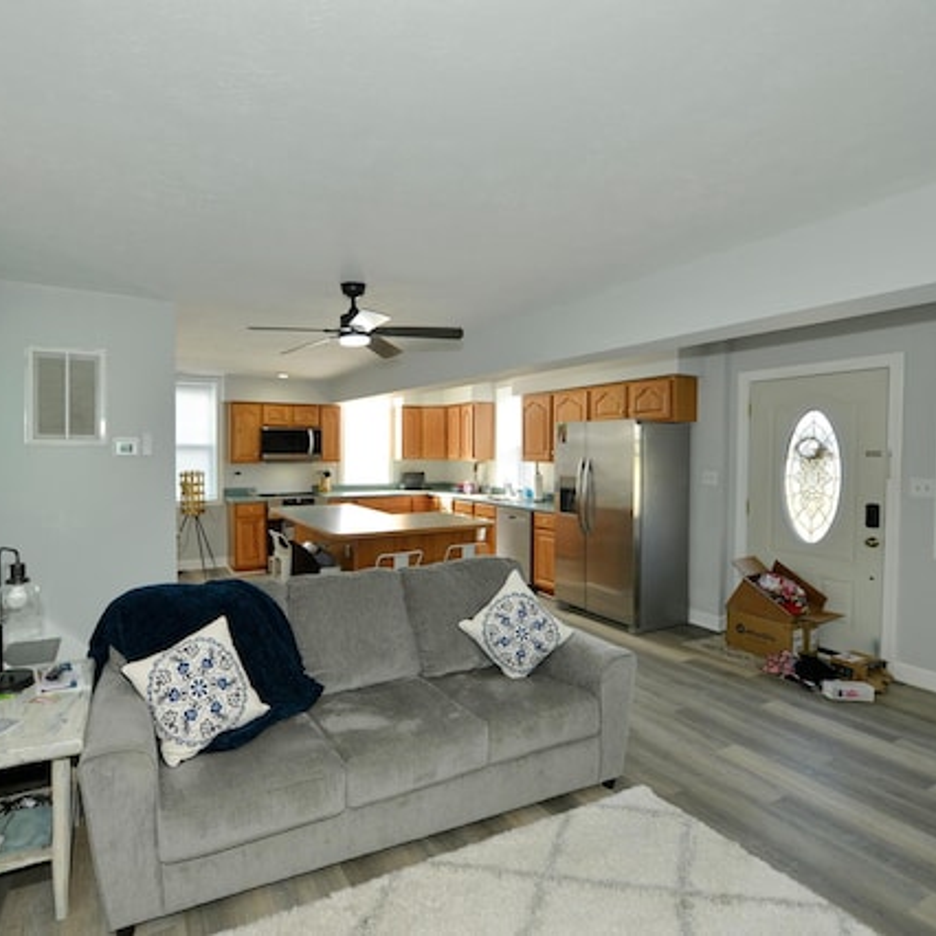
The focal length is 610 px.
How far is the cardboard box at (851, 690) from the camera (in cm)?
371.5
